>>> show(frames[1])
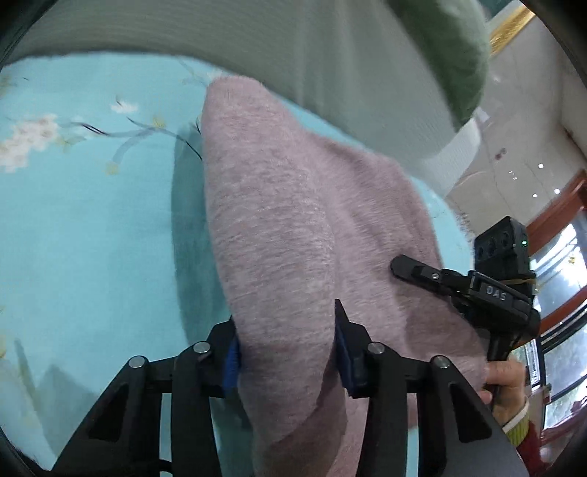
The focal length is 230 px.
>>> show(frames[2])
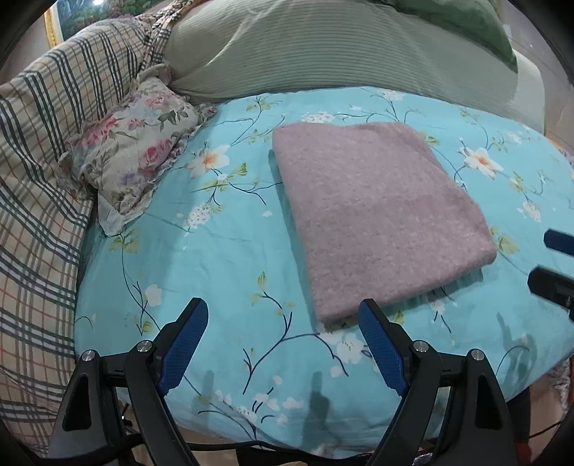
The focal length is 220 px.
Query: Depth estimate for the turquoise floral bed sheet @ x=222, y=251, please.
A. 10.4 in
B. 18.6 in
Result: A.
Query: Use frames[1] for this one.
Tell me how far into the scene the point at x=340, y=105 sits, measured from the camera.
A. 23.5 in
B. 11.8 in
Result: B.
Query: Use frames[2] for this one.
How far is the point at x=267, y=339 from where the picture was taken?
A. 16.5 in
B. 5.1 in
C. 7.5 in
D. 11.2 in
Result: C.
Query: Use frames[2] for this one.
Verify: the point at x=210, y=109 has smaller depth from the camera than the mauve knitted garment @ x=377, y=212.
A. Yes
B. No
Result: B.
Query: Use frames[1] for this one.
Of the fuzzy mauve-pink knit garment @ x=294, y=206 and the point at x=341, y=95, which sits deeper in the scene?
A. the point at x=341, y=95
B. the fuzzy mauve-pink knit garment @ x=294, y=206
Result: A.
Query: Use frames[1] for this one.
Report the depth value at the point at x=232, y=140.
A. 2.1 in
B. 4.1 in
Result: B.
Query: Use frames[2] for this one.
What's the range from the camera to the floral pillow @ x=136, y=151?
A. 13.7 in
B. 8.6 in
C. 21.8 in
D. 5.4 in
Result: A.
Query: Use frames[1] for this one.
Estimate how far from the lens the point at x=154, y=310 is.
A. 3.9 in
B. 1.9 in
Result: A.
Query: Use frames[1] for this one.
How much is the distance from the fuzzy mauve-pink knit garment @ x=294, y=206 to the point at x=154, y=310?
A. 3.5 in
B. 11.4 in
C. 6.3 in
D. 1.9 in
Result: A.
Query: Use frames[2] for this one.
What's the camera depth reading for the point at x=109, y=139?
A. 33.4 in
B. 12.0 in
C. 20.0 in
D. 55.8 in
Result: B.
